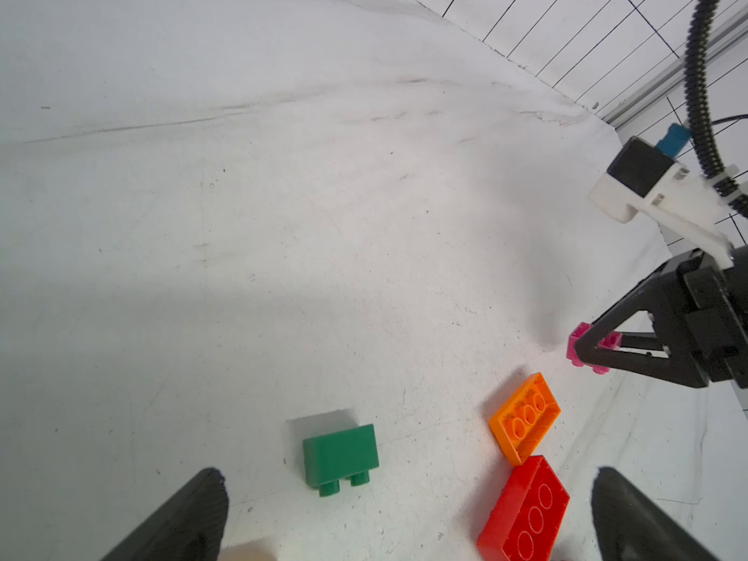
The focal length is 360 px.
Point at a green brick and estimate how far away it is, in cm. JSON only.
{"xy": [339, 453], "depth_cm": 16.7}
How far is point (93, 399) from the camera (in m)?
0.14
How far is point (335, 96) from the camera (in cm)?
27.9
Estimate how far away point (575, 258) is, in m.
0.41
